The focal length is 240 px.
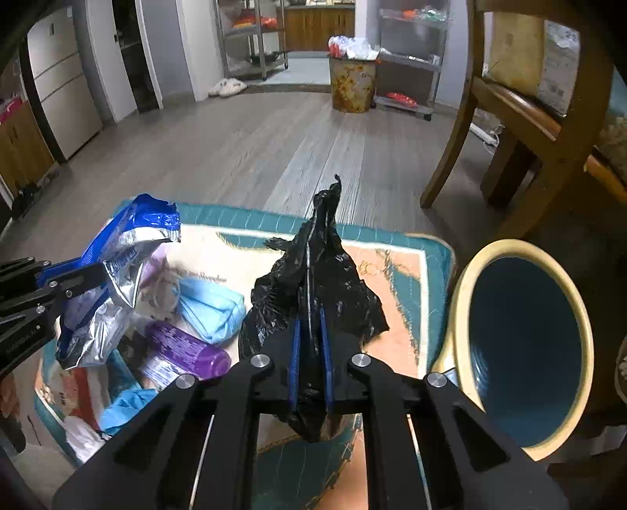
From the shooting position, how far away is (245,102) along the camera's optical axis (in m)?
1.184

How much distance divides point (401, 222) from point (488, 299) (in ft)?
1.399

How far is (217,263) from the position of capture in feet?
0.831

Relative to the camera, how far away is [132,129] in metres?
1.226

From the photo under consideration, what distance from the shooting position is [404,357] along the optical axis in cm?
18.7

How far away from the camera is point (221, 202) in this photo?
0.653 metres

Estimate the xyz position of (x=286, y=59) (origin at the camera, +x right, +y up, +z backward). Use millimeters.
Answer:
(-236, 1921, -1745)

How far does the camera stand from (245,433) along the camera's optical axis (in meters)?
0.047

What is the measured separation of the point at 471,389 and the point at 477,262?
0.128 m

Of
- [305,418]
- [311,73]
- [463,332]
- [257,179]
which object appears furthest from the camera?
[311,73]

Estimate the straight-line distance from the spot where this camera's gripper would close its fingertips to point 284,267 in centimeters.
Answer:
3.5

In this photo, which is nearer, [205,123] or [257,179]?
[257,179]

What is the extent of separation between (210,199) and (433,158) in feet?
2.665

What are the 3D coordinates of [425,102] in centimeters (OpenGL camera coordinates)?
(62.6, 84.5, -100.9)

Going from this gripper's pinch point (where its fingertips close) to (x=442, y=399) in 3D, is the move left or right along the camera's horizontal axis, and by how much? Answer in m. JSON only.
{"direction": "right", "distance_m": 0.039}

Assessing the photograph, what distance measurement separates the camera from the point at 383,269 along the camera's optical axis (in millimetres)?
239

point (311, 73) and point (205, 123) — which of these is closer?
point (205, 123)

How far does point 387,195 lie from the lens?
65.7 centimetres

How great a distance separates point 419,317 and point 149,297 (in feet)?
0.872

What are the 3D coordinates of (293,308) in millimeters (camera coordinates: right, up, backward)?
(-9, -27, -125)

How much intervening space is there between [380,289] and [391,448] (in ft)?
0.630

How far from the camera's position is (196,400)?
60 mm

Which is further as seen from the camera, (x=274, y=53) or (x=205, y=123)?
(x=274, y=53)

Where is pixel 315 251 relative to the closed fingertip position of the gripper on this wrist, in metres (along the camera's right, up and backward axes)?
(0.001, 0.040, -0.003)

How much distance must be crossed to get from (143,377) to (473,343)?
0.312 metres

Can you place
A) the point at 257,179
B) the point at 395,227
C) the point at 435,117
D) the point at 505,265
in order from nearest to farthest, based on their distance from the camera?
1. the point at 505,265
2. the point at 395,227
3. the point at 257,179
4. the point at 435,117

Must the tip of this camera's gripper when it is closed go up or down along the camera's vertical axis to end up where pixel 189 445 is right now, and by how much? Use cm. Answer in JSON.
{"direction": "down", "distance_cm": 1.8}
